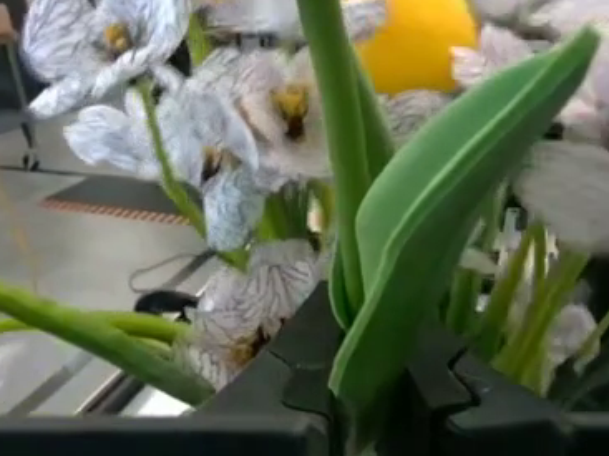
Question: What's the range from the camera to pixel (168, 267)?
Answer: Around 99.3 inches.

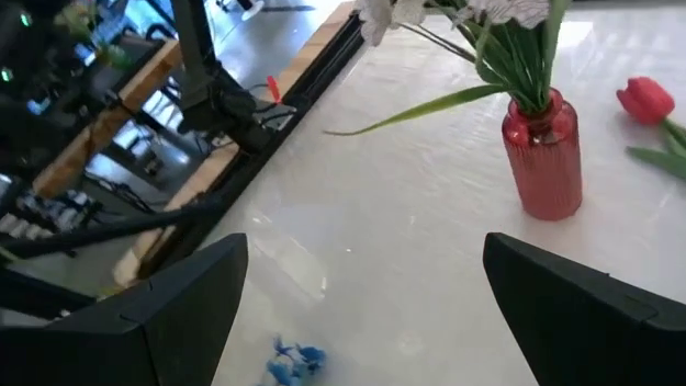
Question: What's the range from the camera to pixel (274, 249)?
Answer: Around 19.8 inches.

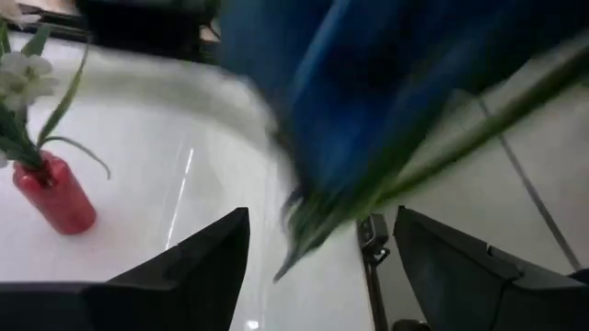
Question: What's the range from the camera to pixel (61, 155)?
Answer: Around 18.8 inches.

